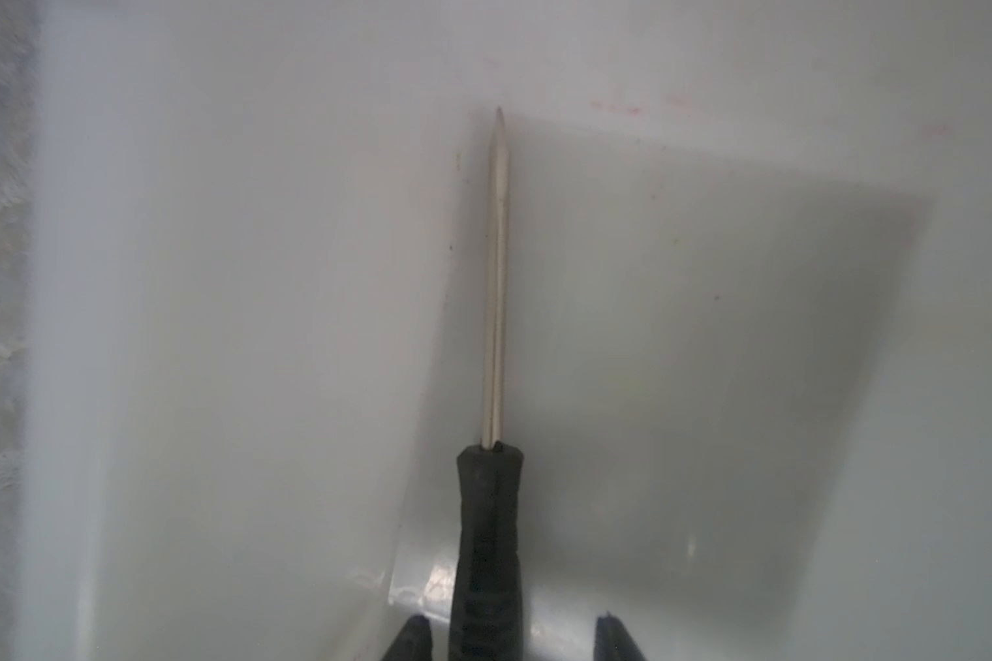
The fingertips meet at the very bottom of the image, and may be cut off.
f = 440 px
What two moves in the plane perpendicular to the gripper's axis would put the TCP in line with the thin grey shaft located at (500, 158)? Left: 0.3 in and up: 3.4 in.
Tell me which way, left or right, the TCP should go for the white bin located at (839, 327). Right.
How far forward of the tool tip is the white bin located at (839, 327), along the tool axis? 1.2 in.
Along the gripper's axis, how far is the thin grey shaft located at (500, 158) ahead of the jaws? 1.9 in.
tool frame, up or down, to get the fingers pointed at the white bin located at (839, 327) Up.
